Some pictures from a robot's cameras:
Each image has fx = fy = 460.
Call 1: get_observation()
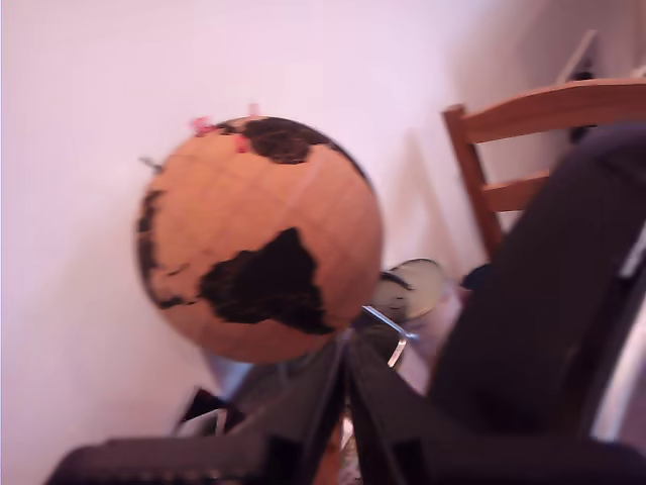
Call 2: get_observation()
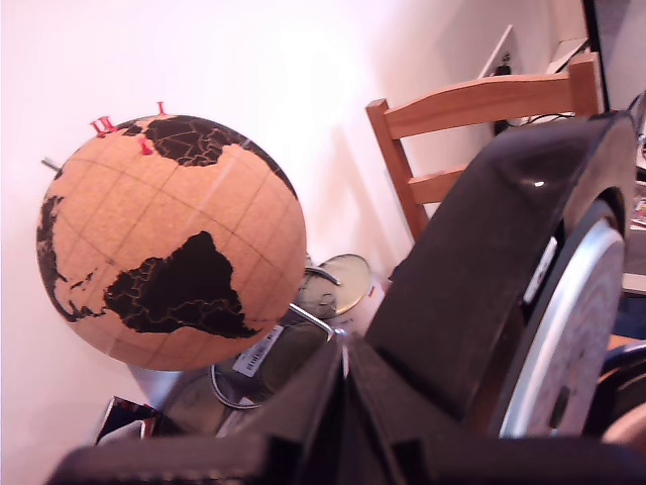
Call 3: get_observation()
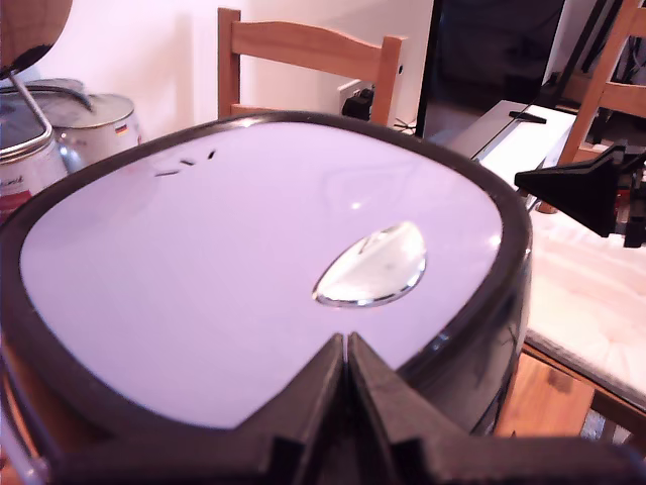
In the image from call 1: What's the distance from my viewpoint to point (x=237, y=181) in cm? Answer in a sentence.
Point (x=237, y=181) has a depth from the camera of 37.9 centimetres.

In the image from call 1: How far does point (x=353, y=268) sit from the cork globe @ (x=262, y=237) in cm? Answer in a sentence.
The straight-line distance between the cork globe @ (x=262, y=237) and point (x=353, y=268) is 9.3 centimetres.

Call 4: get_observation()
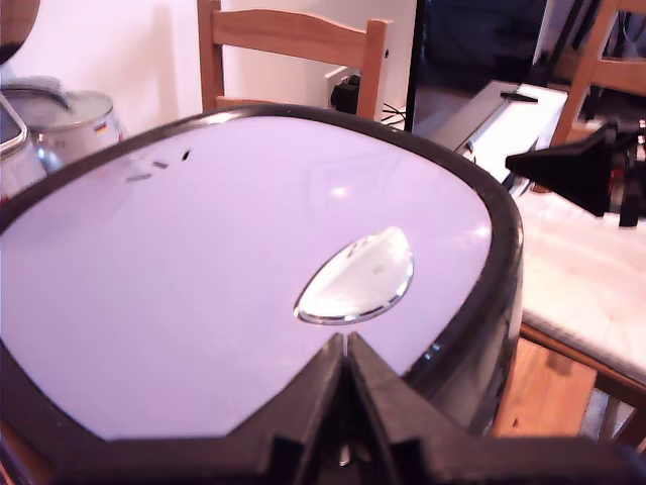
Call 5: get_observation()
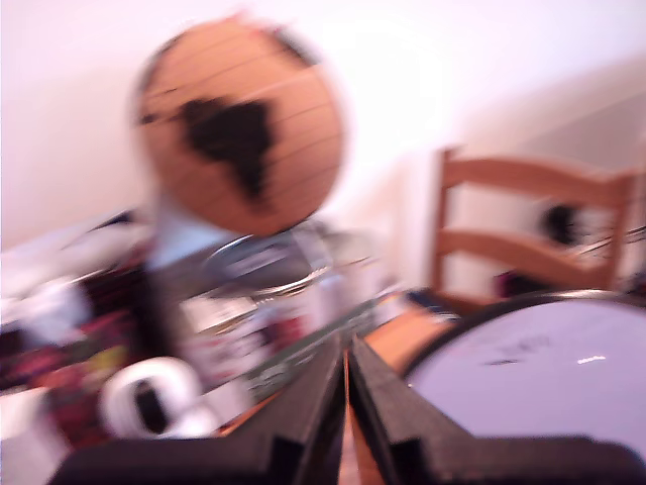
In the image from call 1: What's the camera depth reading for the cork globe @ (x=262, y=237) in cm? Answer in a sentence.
Seen from the camera, the cork globe @ (x=262, y=237) lies at a depth of 37.4 centimetres.

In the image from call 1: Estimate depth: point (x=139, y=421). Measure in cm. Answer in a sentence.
The distance from the camera to point (x=139, y=421) is 56.7 centimetres.

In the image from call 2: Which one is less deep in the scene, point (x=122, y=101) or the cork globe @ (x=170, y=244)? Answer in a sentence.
When point (x=122, y=101) and the cork globe @ (x=170, y=244) are compared by distance to the camera, the closer is the cork globe @ (x=170, y=244).

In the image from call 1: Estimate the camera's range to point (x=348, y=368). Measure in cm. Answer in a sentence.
The distance between the lens and point (x=348, y=368) is 11.4 centimetres.

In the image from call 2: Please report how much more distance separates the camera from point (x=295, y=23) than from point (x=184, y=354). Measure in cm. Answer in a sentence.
With point (x=184, y=354) set to zero depth, point (x=295, y=23) sits at 33.2 centimetres.

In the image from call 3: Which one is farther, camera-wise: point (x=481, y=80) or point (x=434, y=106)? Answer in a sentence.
Of point (x=481, y=80) and point (x=434, y=106), the more distant from the viewpoint is point (x=481, y=80).

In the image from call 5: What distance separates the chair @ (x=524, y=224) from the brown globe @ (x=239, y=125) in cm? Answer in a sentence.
Between the chair @ (x=524, y=224) and the brown globe @ (x=239, y=125), the distance is 102.3 centimetres.

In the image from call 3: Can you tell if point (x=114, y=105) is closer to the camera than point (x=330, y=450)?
No.

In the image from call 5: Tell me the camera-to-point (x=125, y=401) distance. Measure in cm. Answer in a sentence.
Looking through the camera, point (x=125, y=401) is about 46.2 centimetres away.

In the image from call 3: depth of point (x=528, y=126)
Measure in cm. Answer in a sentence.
Point (x=528, y=126) lies at roughly 171.1 centimetres from the camera.

